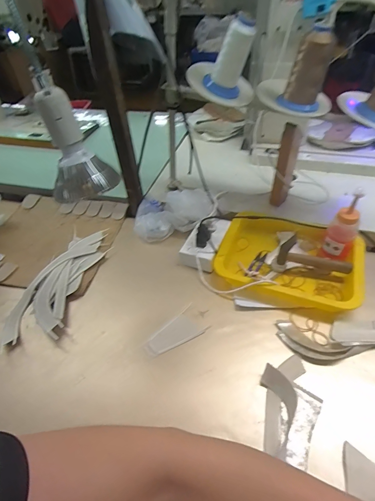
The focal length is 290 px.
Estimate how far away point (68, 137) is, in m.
0.329
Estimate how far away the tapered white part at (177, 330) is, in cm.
49.5
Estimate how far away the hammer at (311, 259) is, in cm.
53.0
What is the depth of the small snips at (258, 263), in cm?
58.1
